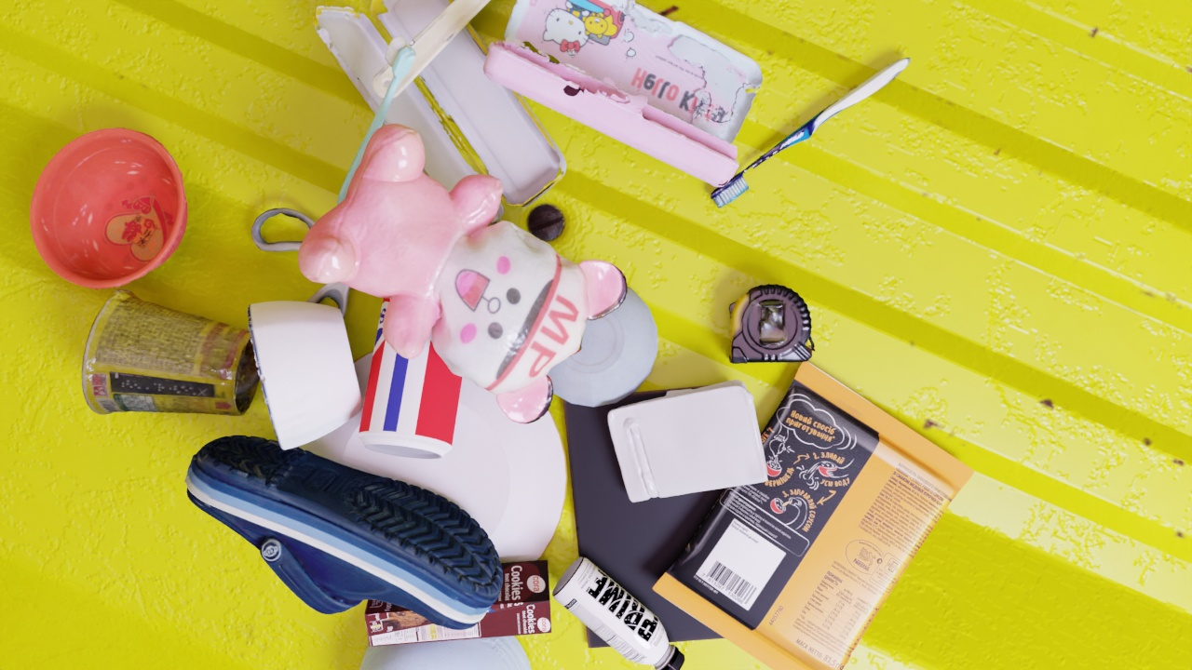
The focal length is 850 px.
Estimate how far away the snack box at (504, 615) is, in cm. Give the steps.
Edge pixels: (365, 611), (549, 596)
Physical span across the view: about 14.8 cm
Apparent span = sqrt((549 - 365)^2 + (611 - 596)^2) = 185 px
Depth = focal length * physical span / apparent span = 850 * 14.8 / 185 = 68.0 cm
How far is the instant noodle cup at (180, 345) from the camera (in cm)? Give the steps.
Edge pixels: (82, 356), (254, 356)
Physical span across the view: about 13.6 cm
Apparent span = 254 - 82 = 172 px
Depth = focal length * physical span / apparent span = 850 * 13.6 / 172 = 67.2 cm
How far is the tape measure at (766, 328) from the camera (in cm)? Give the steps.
Edge pixels: (731, 324), (811, 324)
Physical span across the view: about 6.3 cm
Apparent span = 811 - 731 = 80 px
Depth = focal length * physical span / apparent span = 850 * 6.3 / 80 = 66.9 cm
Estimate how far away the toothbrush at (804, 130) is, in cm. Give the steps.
Edge pixels: (714, 202), (910, 59)
Physical span across the view: about 19.3 cm
Apparent span = sqrt((910 - 714)^2 + (202 - 59)^2) = 243 px
Depth = focal length * physical span / apparent span = 850 * 19.3 / 243 = 67.5 cm
